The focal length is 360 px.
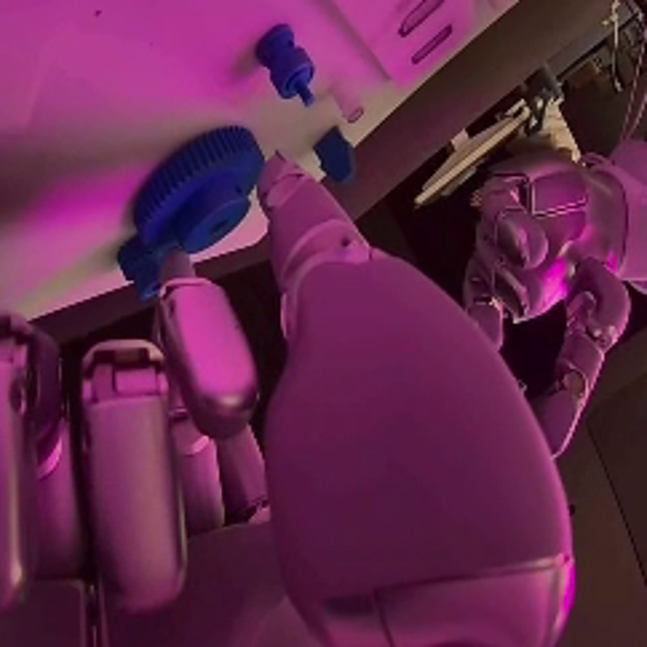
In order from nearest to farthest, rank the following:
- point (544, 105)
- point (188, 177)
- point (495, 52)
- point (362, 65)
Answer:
point (188, 177)
point (362, 65)
point (495, 52)
point (544, 105)

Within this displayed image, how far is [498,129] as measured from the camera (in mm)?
1272

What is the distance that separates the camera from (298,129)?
167 millimetres

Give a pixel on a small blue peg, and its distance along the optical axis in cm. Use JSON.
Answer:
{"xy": [290, 68], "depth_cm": 9.7}

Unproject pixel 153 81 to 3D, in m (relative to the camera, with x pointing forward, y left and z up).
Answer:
(0.080, 0.044, 0.052)

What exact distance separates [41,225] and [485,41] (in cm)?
29.1

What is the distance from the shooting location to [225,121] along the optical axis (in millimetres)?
121

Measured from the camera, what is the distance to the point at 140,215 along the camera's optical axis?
120 millimetres

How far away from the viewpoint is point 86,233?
115 millimetres

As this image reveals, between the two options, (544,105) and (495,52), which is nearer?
(495,52)

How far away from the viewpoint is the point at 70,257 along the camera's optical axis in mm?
119

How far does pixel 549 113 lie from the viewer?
1.196 meters

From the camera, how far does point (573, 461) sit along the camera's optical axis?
78.15 inches

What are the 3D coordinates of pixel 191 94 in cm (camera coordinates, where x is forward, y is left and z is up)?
(9.6, 3.9, 5.6)

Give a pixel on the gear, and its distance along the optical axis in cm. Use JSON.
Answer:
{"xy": [196, 193], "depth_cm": 12.3}

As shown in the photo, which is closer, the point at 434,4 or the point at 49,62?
the point at 49,62

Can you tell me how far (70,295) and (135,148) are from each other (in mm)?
82

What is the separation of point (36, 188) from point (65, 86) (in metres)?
0.031

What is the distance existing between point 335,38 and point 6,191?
117mm
